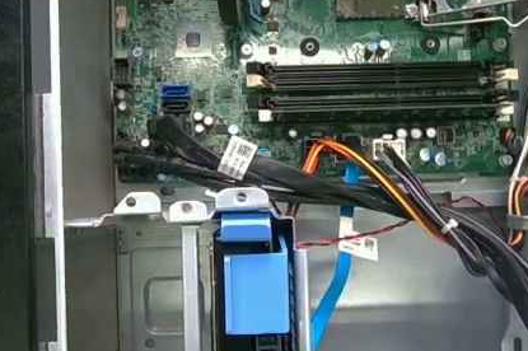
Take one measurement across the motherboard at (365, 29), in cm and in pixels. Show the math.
True span: about 24.4 cm
Opposite edges: (113, 29), (508, 29)
Apparent span = 508 - 113 = 395 px
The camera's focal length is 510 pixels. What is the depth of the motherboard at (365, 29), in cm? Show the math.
Depth = focal length * true span / apparent span = 510 * 24.4 / 395 = 31.5 cm
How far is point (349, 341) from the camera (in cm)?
32.5
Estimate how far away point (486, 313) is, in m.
0.326
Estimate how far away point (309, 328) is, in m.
0.179
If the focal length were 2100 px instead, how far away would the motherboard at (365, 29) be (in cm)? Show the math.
Depth = focal length * true span / apparent span = 2100 * 24.4 / 395 = 129.7 cm
